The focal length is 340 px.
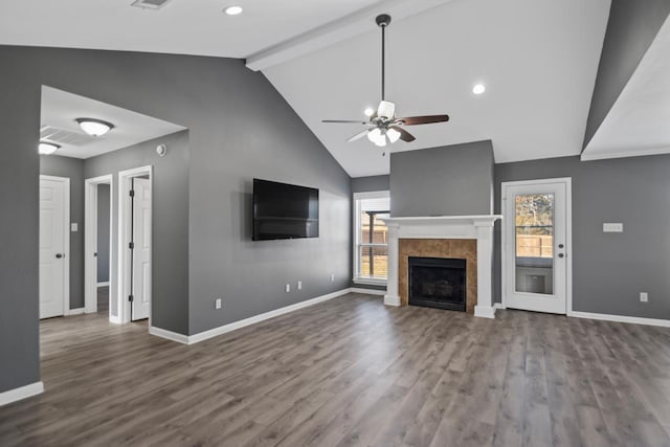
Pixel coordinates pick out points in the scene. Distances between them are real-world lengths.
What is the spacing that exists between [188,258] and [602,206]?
19.3 ft

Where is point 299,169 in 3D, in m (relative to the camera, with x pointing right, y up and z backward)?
(-0.59, 0.91, -5.76)

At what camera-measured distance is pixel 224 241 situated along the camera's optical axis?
440cm

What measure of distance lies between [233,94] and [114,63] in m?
1.48

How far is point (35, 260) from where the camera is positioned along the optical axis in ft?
9.23

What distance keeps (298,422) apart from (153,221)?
10.5 feet

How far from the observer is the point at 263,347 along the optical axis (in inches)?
152

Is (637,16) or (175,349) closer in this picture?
(637,16)

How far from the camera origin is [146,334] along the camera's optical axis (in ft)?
14.3

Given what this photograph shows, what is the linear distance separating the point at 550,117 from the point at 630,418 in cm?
377

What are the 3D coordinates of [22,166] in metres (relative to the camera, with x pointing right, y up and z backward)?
(-2.48, 0.45, -2.72)

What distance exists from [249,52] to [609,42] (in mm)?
3855

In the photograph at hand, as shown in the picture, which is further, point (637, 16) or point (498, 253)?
point (498, 253)

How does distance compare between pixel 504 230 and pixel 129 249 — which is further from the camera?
pixel 504 230

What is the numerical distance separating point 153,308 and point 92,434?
7.49 ft

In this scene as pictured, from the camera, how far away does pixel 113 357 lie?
359 cm

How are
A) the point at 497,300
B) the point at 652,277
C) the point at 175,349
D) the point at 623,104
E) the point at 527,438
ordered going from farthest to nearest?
the point at 497,300
the point at 652,277
the point at 175,349
the point at 623,104
the point at 527,438

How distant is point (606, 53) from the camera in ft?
11.3

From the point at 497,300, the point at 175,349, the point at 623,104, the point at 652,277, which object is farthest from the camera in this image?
the point at 497,300

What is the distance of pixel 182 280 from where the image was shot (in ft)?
13.2

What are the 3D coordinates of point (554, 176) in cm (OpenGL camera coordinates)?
(353, 76, -552)

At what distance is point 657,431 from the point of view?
89.3 inches

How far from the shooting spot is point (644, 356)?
3.61 meters
